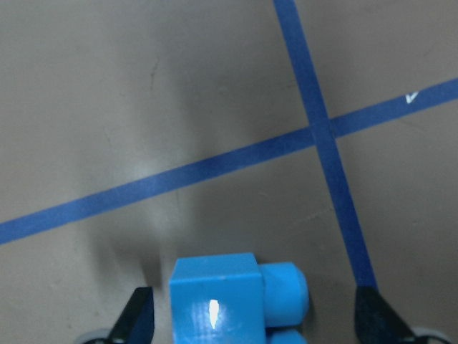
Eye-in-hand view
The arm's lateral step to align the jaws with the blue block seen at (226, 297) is 14 mm left.
